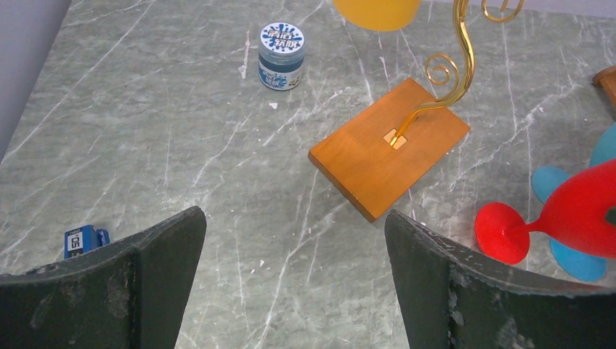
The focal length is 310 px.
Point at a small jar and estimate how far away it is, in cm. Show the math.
Pixel: (280, 55)
Endpoints: (281, 22), (281, 90)
Span in pixels = 90 − 22 = 68 px
Actual span ≈ 9.0 cm
Depth = focal length × actual span / span in pixels = 310 × 9.0 / 68 = 41.0 cm
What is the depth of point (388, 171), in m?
0.401
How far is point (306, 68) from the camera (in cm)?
48.7
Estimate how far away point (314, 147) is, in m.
0.403
